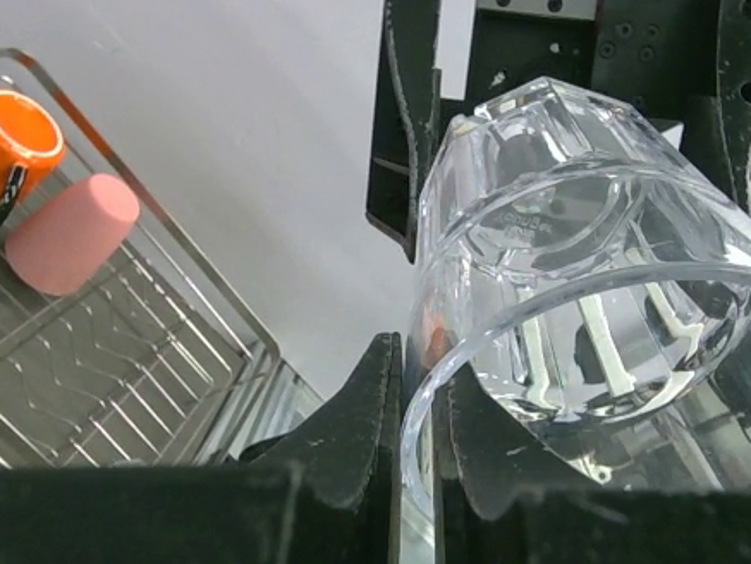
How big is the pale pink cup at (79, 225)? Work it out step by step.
Actual size ~ 12.3 cm
Endpoints: (25, 280), (123, 182)
Apparent size = sqrt((123 - 25)**2 + (280 - 182)**2) = 139 px
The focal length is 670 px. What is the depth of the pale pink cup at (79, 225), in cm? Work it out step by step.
Distance from the camera = focal length * actual size / apparent size = 670 * 12.3 / 139 = 59.3 cm
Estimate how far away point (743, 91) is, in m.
0.24
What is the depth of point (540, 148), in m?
0.15
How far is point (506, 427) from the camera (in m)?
0.09
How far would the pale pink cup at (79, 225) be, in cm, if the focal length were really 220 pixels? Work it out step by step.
Distance from the camera = focal length * actual size / apparent size = 220 * 12.3 / 139 = 19.5 cm
